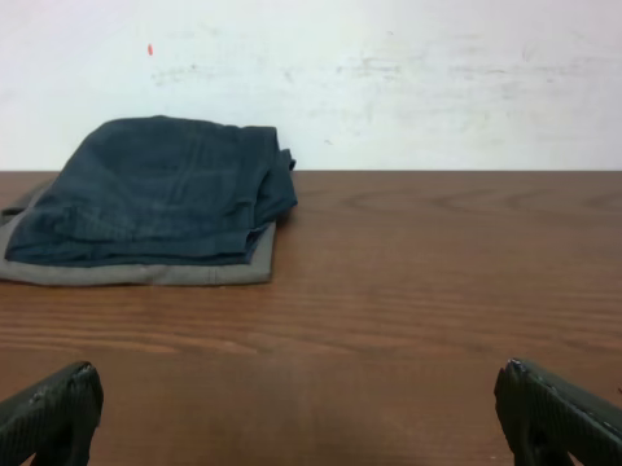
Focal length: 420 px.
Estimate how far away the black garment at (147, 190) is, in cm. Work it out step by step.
Real size ≈ 24.5 cm
Opposite edges: (47, 192), (294, 189)
Size in pixels = sqrt((294 - 47)^2 + (192 - 189)^2) = 247 px
Depth = focal length * real size / size in pixels = 420 * 24.5 / 247 = 41.7 cm
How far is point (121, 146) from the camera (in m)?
0.495
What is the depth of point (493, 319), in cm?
35.0
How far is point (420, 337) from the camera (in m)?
0.333
